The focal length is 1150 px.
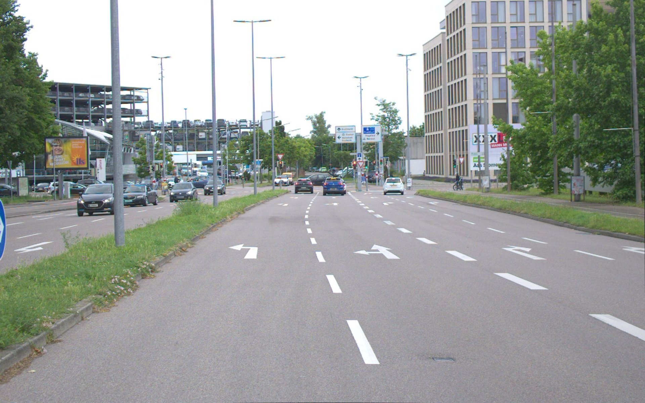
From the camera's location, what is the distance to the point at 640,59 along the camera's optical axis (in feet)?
169

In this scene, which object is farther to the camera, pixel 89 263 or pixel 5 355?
pixel 89 263

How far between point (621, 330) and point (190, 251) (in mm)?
12819

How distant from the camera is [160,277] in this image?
17370 millimetres

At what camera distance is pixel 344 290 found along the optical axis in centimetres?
1584

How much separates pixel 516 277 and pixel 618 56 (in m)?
36.5

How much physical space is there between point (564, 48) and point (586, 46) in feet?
30.9

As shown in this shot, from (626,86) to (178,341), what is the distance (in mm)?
43346

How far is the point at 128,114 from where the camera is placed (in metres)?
22.2

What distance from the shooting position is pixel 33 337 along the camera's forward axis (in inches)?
367

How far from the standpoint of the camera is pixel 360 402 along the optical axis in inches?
310

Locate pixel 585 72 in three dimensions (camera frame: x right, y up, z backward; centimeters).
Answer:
(1310, 611, -5681)

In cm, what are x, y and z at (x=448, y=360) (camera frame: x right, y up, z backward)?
(111, -140, -992)

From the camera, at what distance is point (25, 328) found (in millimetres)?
9558

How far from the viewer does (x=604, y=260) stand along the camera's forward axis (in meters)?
22.4

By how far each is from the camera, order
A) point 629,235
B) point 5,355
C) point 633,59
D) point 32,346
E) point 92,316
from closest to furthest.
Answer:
point 5,355, point 32,346, point 92,316, point 629,235, point 633,59

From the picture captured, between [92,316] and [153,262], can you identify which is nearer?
[92,316]

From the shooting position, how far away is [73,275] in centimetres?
1544

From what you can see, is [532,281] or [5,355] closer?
[5,355]

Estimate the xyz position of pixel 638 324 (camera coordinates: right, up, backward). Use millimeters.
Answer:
(3416, -1358, -12379)

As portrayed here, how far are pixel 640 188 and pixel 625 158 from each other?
156cm

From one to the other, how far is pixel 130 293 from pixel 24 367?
5756 millimetres

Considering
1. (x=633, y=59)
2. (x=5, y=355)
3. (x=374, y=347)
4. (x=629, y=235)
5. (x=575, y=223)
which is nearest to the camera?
(x=5, y=355)
